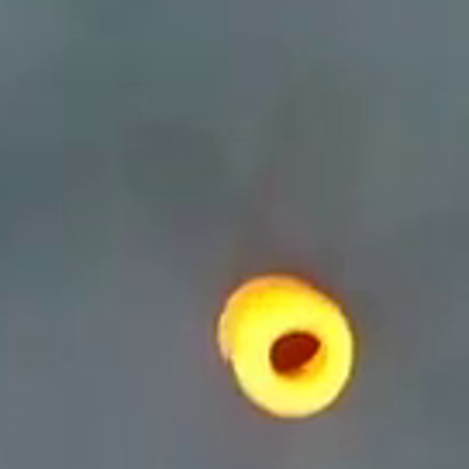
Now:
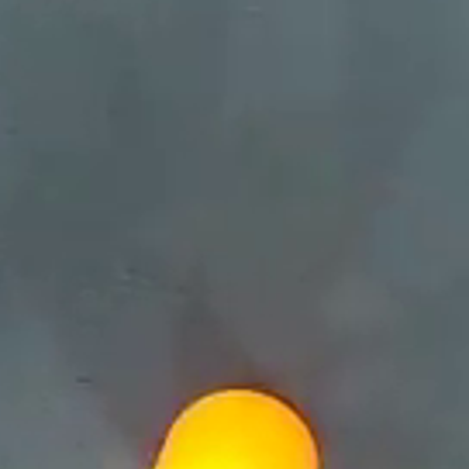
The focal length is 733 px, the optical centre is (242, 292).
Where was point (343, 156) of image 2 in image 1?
[348, 134]
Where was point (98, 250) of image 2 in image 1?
[179, 187]
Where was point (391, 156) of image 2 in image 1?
[381, 136]
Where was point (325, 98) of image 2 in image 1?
[339, 95]
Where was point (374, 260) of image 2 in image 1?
[366, 205]
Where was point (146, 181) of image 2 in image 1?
[216, 142]
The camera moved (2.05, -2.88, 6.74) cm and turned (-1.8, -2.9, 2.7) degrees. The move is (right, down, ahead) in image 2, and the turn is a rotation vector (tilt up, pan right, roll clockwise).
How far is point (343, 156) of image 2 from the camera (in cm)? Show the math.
Match in image 1: (348, 134)
Lens distortion: small
Without the rotation = (348, 134) rotated by (1.8, 2.9, -2.7) degrees = (379, 102)
Shift in y = 102 - 156 = -54 px
Pixels from centre = 102 - 292 = -190 px
Depth = (focal length * move down - pixels from centre * move ahead) / shift = (733 * (-2.88) - (-190) * 6.74) / (-54) = (-2111.04 - (-1280.6)) / (-54) = -830.44 / (-54) = 15.4 cm
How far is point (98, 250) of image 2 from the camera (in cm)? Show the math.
Match in image 1: (179, 187)
Lens distortion: small
Without the rotation = (179, 187) rotated by (1.8, 2.9, -2.7) degrees = (211, 166)
Shift in x = 211 - 98 = 113 px
Pixels from centre = 211 - 242 = -31 px
Depth = (focal length * move right - pixels from centre * move ahead) / shift = (733 * 2.05 - (-31) * 6.74) / 113 = (1502.65 - (-208.94)) / 113 = 1711.59 / 113 = 15.1 cm
